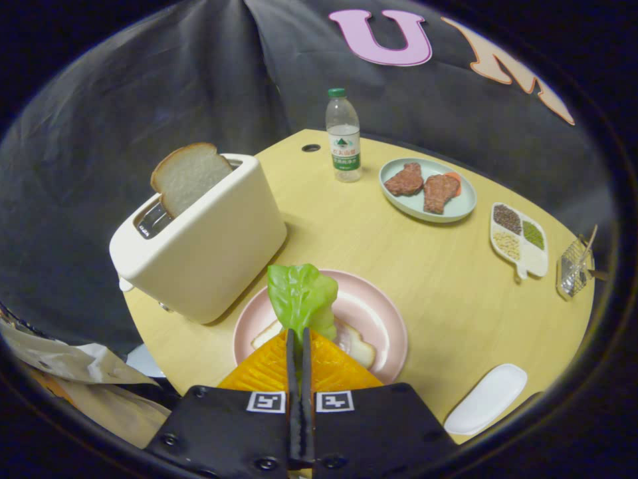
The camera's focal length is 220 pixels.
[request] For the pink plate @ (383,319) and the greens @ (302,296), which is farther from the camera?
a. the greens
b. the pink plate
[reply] b
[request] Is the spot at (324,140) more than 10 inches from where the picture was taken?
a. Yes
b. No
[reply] a
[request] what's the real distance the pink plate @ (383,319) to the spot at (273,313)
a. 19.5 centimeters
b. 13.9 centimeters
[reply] b
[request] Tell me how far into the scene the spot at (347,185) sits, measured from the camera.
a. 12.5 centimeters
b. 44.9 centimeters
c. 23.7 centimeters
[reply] b
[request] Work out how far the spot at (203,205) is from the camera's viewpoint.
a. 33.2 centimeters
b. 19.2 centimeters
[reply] b
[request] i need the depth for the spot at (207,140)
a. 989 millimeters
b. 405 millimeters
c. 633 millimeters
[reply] c
